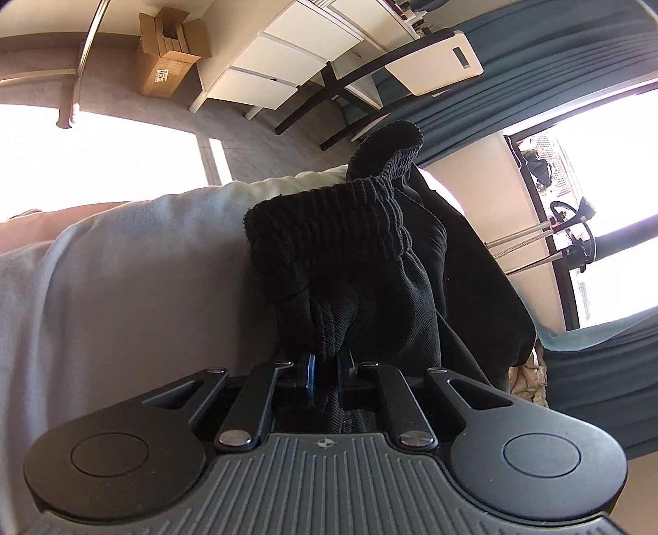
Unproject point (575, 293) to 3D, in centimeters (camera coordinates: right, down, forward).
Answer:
(154.5, 11.1, 144.3)

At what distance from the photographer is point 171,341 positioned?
0.462 ft

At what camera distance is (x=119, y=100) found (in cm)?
73.3

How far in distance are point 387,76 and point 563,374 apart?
2111mm

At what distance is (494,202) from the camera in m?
1.521

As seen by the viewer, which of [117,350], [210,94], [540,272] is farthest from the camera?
[540,272]

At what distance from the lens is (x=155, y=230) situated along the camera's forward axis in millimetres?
158

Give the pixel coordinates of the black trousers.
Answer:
[369, 264]

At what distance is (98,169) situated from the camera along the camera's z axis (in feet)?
2.147

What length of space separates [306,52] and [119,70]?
0.687 m

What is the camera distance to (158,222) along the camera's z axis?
16.1 cm

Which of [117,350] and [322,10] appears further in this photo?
[322,10]

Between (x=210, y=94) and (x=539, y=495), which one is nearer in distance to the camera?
(x=539, y=495)

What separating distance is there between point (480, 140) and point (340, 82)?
0.943 m

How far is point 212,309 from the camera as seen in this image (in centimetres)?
16.1

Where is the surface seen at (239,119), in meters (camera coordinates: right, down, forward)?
(-0.360, -0.647, 1.134)

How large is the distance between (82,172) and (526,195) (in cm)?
195.7

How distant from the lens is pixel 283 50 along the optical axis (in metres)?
0.786
